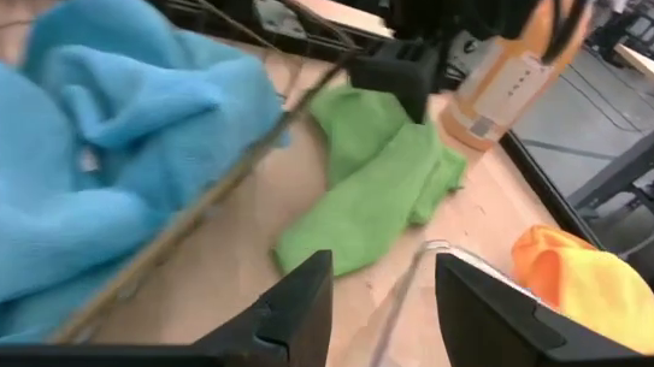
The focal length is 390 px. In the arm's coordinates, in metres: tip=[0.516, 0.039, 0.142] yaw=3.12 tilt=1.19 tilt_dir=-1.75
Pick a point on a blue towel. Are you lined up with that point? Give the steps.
Blue towel: pixel (109, 129)
Spot straight below the gripper: below the picture
Offset right in the picture ≈ -0.118 m
Offset up in the picture ≈ 0.104 m
Picture right, in the arm's axes = (cos(yaw), sin(yaw)) = (cos(3.12), sin(3.12)) = (-1.000, 0.022)
Picture up, in the arm's axes = (-sin(yaw), cos(yaw)) = (-0.022, -1.000)
Move = offset right × picture right + offset up × picture up = -0.118 × (-1.000, 0.022) + 0.104 × (-0.022, -1.000) = (0.116, -0.107) m
Goal = tip + move = (0.516, 0.039) + (0.116, -0.107) = (0.632, -0.068) m
Length of the move = √(0.116² + (-0.107)²) = 0.158 m
Lined up (within 0.02 m)? 0.158 ≥ 0.02, so no
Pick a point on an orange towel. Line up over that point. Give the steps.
Orange towel: pixel (577, 276)
Spot straight below the gripper: below the picture
Offset right in the picture ≈ 0.219 m
Offset up in the picture ≈ 0.112 m
Picture right, in the arm's axes = (cos(yaw), sin(yaw)) = (cos(3.12), sin(3.12)) = (-1.000, 0.022)
Picture up, in the arm's axes = (-sin(yaw), cos(yaw)) = (-0.022, -1.000)
Move = offset right × picture right + offset up × picture up = 0.219 × (-1.000, 0.022) + 0.112 × (-0.022, -1.000) = (-0.221, -0.107) m
Goal = tip + move = (0.516, 0.039) + (-0.221, -0.107) = (0.295, -0.068) m
Length of the move = √((-0.221)² + (-0.107)²) = 0.246 m
Already lined up (within 0.02 m)? 0.246 ≥ 0.02, so no
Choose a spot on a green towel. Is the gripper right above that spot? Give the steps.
Green towel: pixel (394, 171)
Spot straight below the gripper: below the picture
Offset right in the picture ≈ 0.068 m
Offset up in the picture ≈ 0.186 m
Picture right, in the arm's axes = (cos(yaw), sin(yaw)) = (cos(3.12), sin(3.12)) = (-1.000, 0.022)
Picture up, in the arm's axes = (-sin(yaw), cos(yaw)) = (-0.022, -1.000)
Move = offset right × picture right + offset up × picture up = 0.068 × (-1.000, 0.022) + 0.186 × (-0.022, -1.000) = (-0.072, -0.185) m
Goal = tip + move = (0.516, 0.039) + (-0.072, -0.185) = (0.444, -0.146) m
Length of the move = √((-0.072)² + (-0.185)²) = 0.199 m
Lined up (within 0.02 m)? 0.199 ≥ 0.02, so no
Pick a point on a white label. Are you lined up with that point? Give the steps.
White label: pixel (523, 75)
Spot straight below the gripper: below the picture
Offset right in the picture ≈ 0.202 m
Offset up in the picture ≈ 0.327 m
Picture right, in the arm's axes = (cos(yaw), sin(yaw)) = (cos(3.12), sin(3.12)) = (-1.000, 0.022)
Picture up, in the arm's axes = (-sin(yaw), cos(yaw)) = (-0.022, -1.000)
Move = offset right × picture right + offset up × picture up = 0.202 × (-1.000, 0.022) + 0.327 × (-0.022, -1.000) = (-0.209, -0.323) m
Goal = tip + move = (0.516, 0.039) + (-0.209, -0.323) = (0.307, -0.284) m
Length of the move = √((-0.209)² + (-0.323)²) = 0.385 m
Lined up (within 0.02 m)? 0.385 ≥ 0.02, so no
